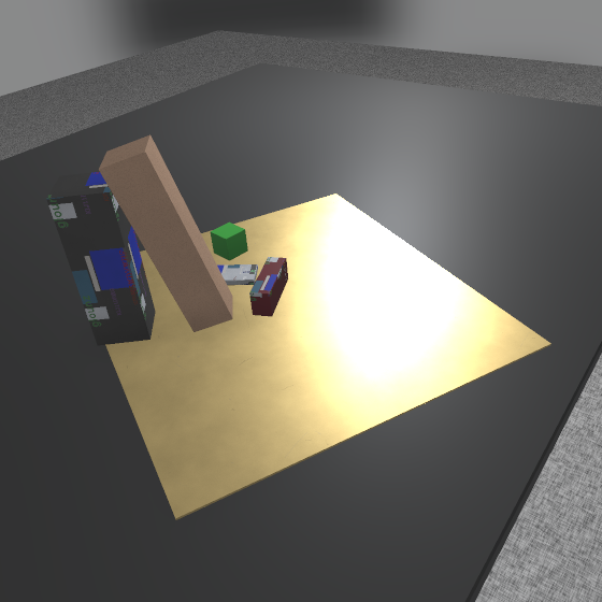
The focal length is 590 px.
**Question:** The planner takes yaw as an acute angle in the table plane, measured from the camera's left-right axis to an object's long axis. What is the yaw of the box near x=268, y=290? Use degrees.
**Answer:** 77°

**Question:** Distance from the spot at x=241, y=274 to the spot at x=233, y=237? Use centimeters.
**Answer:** 6.1 centimetres

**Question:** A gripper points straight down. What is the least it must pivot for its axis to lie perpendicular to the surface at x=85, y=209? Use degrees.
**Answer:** 90°

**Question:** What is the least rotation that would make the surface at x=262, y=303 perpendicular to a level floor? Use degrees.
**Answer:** 0°

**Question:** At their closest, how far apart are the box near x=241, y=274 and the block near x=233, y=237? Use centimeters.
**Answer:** 2.1 centimetres

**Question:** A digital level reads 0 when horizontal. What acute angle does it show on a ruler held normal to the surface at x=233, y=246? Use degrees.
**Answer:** 0°

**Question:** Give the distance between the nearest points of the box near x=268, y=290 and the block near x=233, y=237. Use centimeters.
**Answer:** 7.2 centimetres

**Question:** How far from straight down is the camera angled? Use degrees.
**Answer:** 55°

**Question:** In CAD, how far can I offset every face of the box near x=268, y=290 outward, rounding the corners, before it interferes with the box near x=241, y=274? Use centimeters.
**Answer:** 1.5 centimetres

